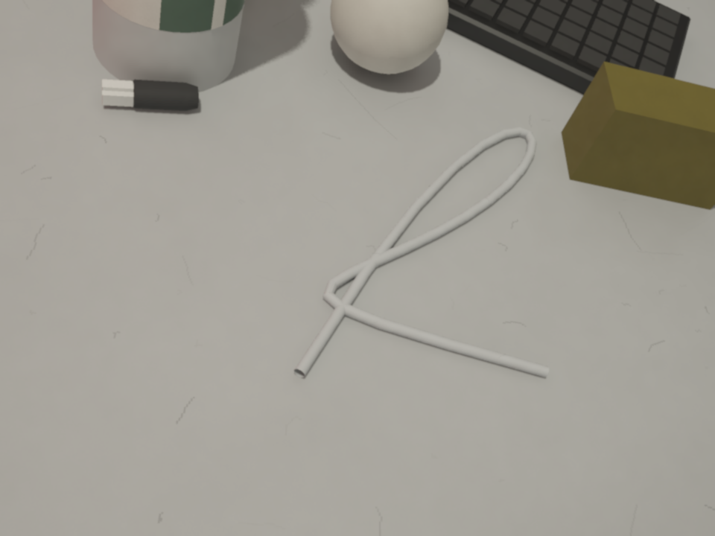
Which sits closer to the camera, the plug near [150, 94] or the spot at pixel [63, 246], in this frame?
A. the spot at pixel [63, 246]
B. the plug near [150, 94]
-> A
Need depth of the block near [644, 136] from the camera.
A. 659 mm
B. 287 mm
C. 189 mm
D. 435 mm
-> D
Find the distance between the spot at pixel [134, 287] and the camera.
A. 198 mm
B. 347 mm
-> B
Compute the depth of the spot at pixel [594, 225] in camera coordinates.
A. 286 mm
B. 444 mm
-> B
